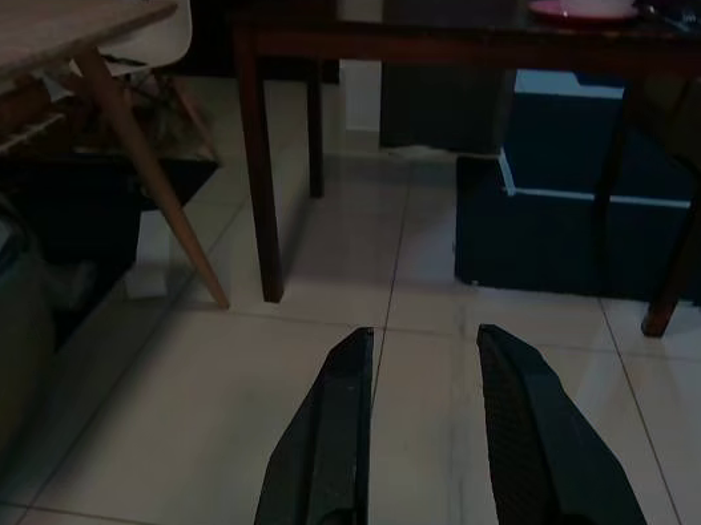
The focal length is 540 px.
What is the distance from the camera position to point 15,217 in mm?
941

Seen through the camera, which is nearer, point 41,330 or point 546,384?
point 546,384

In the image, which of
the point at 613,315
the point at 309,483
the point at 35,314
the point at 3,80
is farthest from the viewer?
the point at 613,315

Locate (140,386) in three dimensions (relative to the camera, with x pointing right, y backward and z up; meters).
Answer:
(-0.432, -1.122, -0.254)

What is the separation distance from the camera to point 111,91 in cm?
97.2

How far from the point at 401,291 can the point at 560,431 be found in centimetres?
130.5

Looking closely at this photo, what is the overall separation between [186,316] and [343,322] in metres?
0.375

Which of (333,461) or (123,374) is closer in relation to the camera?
(333,461)

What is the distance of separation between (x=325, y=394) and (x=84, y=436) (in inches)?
43.38

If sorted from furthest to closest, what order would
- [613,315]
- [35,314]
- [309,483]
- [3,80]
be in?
[613,315] > [35,314] > [3,80] > [309,483]

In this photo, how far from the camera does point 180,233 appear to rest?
1.174m

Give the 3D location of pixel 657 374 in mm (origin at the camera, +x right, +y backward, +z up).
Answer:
(655, -1130, -238)

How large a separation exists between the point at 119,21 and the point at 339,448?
3.118 ft

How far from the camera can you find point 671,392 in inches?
42.67

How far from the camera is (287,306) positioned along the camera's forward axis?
1331 mm

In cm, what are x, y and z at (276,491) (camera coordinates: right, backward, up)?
(-1.0, -7.0, -3.0)

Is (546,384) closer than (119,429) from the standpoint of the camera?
Yes

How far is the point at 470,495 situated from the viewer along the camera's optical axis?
2.937 feet

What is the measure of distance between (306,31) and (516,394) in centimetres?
101.1

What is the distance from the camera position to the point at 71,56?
77.2 cm

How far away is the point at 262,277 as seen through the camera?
1316 mm

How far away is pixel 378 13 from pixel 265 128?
0.313 m

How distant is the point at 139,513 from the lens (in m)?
0.887
